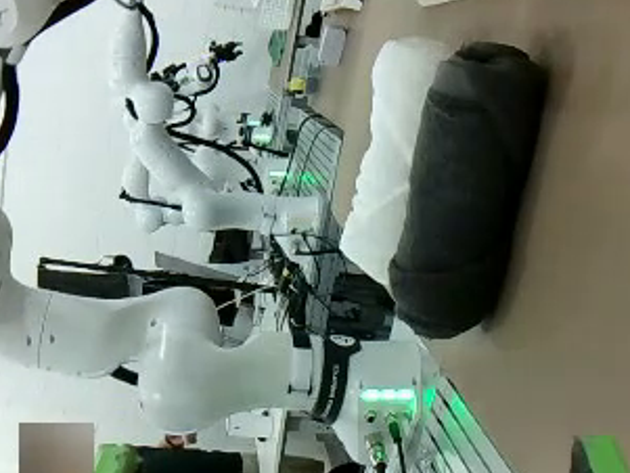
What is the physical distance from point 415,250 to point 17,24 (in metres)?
0.44

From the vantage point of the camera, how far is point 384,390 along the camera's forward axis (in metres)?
1.03

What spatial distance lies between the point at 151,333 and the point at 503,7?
0.62 meters

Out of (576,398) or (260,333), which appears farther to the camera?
(260,333)

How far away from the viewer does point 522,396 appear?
479 mm

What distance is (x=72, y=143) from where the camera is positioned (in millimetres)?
4328

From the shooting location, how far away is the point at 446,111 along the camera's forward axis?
0.50m

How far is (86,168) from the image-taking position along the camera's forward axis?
4372mm

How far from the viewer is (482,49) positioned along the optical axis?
0.51 meters

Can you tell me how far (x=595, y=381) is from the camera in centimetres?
39.5

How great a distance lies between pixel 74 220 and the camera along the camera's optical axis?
4.42 metres

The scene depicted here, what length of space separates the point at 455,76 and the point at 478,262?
0.13m

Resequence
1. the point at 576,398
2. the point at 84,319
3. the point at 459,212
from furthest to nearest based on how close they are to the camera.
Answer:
the point at 84,319 > the point at 459,212 > the point at 576,398

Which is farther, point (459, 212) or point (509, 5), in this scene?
point (509, 5)

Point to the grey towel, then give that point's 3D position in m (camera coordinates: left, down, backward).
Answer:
(463,178), at (-0.099, -0.039, -0.502)

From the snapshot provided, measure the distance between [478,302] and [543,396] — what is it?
0.10 metres

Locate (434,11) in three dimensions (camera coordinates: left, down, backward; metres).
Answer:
(-0.133, -0.258, -0.834)

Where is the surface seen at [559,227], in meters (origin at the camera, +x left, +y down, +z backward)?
(-0.155, -0.007, -0.464)
